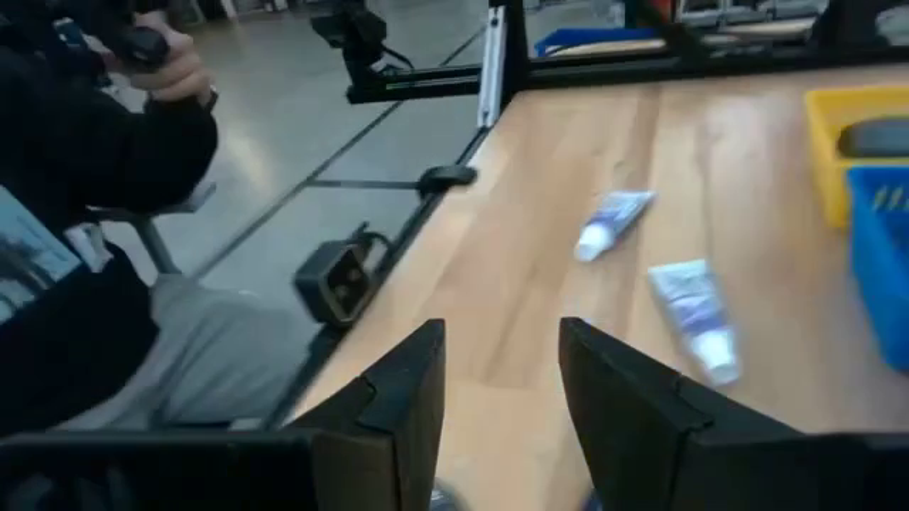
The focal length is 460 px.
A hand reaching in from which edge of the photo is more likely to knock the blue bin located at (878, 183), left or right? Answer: Right.
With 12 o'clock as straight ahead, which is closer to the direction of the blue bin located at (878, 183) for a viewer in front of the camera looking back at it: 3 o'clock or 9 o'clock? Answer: 9 o'clock.
